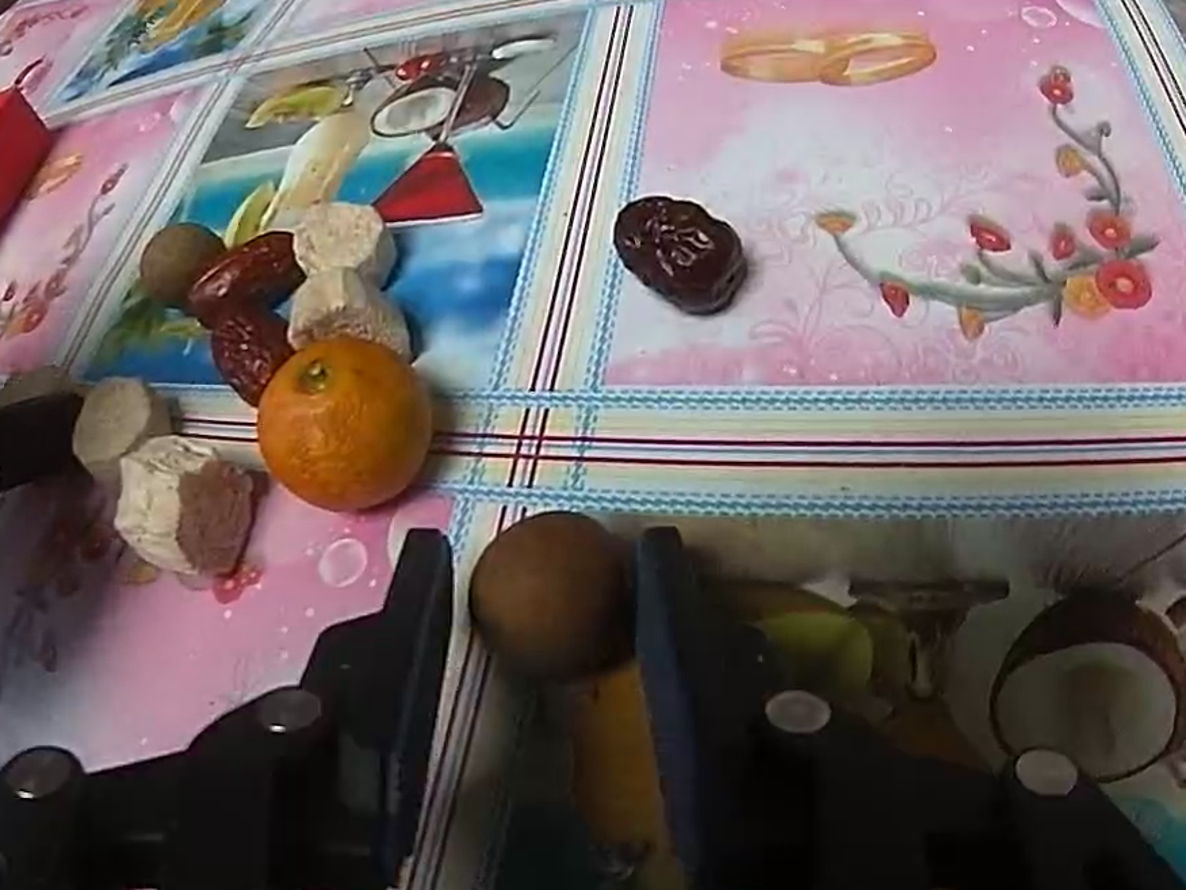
Question: Which side of the frame, right or left, would you cut away to lose the orange at pixel (345, 412) while keeping the round brown fruit at pixel (548, 583)?
Answer: Left

Question: Is this statement false or true: the round brown fruit at pixel (548, 583) is not to the left of the orange at pixel (345, 412)?
Answer: True

